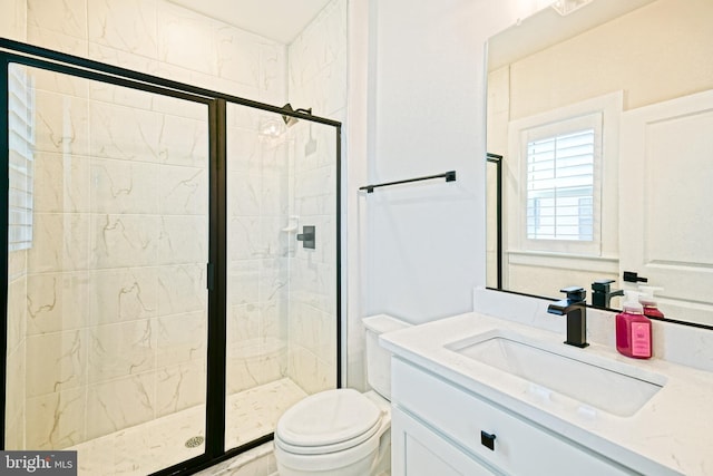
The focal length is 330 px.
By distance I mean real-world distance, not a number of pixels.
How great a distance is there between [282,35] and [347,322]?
2000mm

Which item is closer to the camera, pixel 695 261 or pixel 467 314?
pixel 695 261

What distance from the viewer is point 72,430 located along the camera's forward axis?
1.62 m

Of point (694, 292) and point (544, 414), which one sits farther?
point (694, 292)

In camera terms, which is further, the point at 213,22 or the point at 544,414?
the point at 213,22

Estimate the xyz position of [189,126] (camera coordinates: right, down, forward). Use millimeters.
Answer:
(-945, -632, 1859)

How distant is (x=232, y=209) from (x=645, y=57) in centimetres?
185

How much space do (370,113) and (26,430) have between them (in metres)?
2.25

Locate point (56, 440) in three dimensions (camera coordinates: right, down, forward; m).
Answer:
(-1.44, 0.97, 1.57)

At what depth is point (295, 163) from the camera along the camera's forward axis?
220 centimetres

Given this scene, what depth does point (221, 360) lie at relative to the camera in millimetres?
1620

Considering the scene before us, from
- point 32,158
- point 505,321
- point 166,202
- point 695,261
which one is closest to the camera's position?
point 695,261

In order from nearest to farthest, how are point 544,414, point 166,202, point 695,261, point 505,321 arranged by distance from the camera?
point 544,414, point 695,261, point 505,321, point 166,202

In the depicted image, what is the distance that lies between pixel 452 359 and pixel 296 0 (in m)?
2.14

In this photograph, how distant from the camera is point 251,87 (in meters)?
2.28

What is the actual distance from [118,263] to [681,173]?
2.28 metres

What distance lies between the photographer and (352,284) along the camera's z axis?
1.91 meters

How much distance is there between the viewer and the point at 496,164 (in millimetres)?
1210

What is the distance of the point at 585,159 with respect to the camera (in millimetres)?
982

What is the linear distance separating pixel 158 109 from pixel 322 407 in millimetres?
1764

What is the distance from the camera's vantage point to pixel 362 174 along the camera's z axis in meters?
1.92

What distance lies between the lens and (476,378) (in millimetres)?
706

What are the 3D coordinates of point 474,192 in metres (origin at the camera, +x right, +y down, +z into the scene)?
(0.46, -0.18, 1.28)
